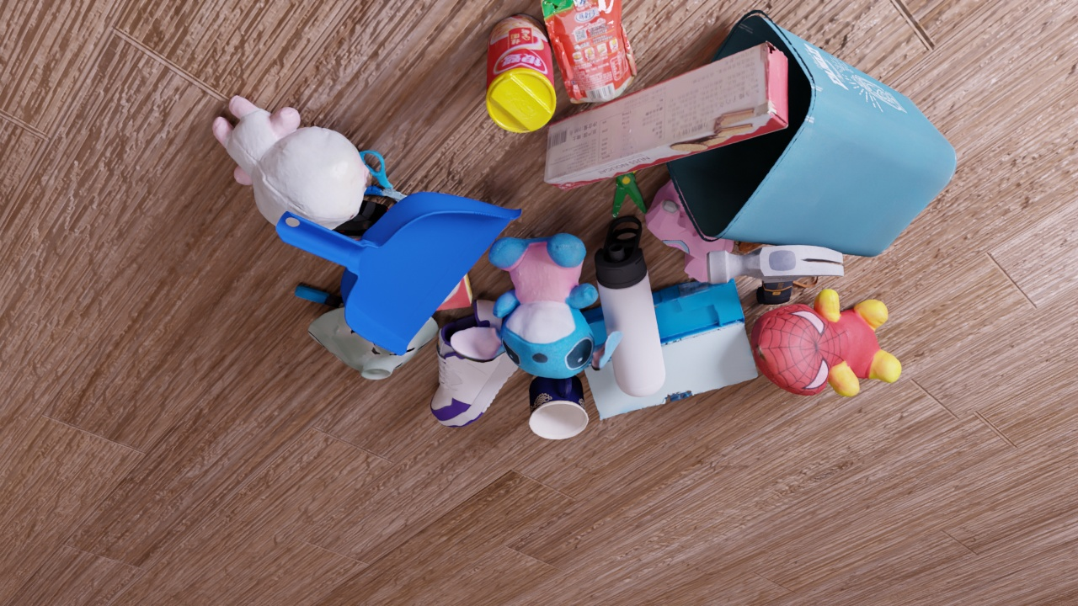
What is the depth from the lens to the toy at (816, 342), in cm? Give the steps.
Edges: (754, 361), (900, 361)
Actual size across the line of sight ~ 20.0 cm
Size in the image = 900 - 754 = 146 px
Focal length ~ 770 px
Depth = focal length * actual size / size in the image = 770 * 20.0 / 146 = 105.5 cm
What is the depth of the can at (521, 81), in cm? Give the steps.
Edges: (520, 14), (520, 133)
Actual size across the line of sight ~ 12.0 cm
Size in the image = 133 - 14 = 119 px
Depth = focal length * actual size / size in the image = 770 * 12.0 / 119 = 77.6 cm
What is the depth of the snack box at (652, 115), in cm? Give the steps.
Edges: (545, 153), (788, 81)
Actual size across the line of sight ~ 25.7 cm
Size in the image = sqrt((788 - 545)**2 + (153 - 81)**2) = 253 px
Depth = focal length * actual size / size in the image = 770 * 25.7 / 253 = 78.2 cm
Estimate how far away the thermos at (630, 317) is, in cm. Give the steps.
Edges: (613, 219), (642, 397)
Actual size across the line of sight ~ 23.6 cm
Size in the image = sqrt((642 - 613)**2 + (397 - 219)**2) = 180 px
Depth = focal length * actual size / size in the image = 770 * 23.6 / 180 = 101.0 cm
